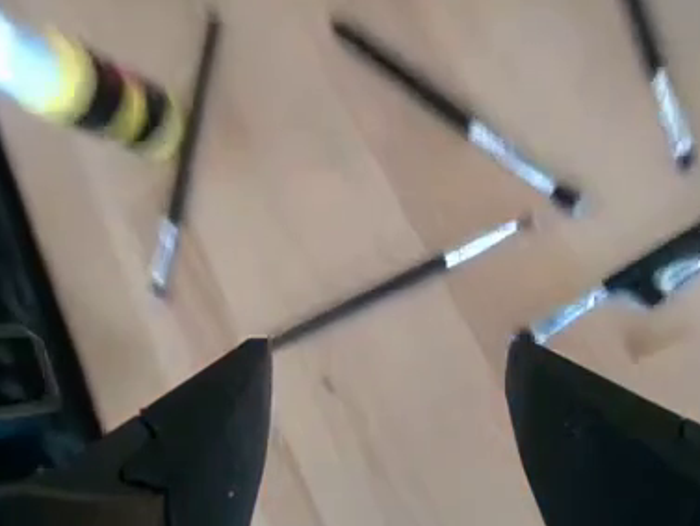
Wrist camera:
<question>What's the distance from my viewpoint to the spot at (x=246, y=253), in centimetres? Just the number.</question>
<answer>28.0</answer>
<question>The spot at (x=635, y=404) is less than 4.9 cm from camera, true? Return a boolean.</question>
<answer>false</answer>
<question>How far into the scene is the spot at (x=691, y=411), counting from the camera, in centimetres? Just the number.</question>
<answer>20.9</answer>
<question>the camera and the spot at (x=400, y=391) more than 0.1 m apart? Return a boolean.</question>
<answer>true</answer>
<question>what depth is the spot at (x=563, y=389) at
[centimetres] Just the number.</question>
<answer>8.5</answer>
